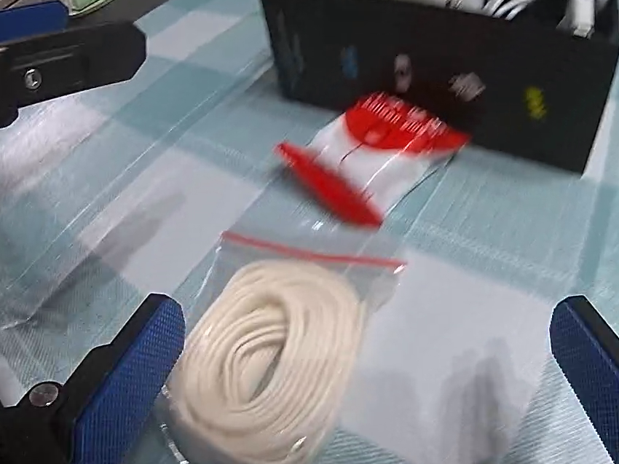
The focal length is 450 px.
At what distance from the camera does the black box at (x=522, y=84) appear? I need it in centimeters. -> 18.4 centimeters
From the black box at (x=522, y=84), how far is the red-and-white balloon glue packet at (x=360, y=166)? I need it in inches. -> 3.1 inches
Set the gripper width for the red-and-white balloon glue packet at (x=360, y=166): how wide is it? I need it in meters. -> 0.060 meters
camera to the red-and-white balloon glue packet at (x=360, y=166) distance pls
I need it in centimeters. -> 18.8 centimeters
